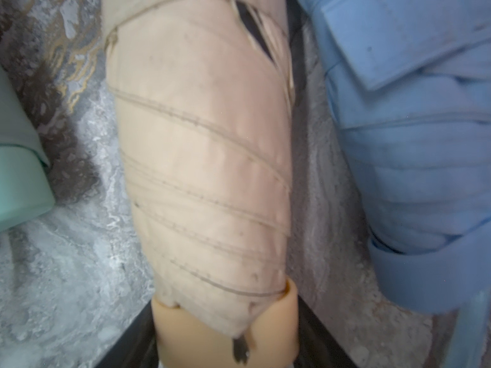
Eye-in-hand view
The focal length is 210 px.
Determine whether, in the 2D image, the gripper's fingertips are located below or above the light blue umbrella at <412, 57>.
Below.
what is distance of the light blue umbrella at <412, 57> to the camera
About 5.7 cm.
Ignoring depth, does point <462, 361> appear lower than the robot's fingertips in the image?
Yes.
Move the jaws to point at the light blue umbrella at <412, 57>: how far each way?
5.0 cm right; 9.1 cm up.
